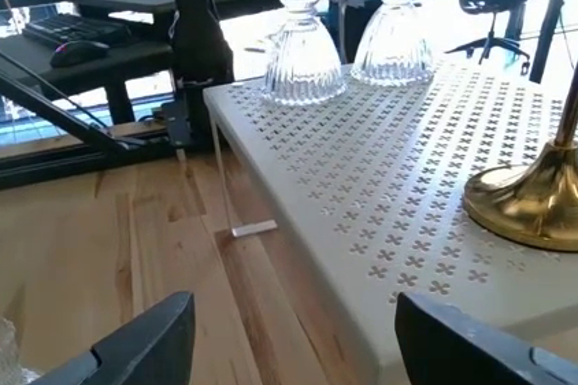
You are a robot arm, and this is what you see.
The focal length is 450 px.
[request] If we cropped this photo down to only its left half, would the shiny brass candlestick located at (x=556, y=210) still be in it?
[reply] No
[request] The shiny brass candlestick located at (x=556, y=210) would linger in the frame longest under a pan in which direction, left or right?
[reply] Right
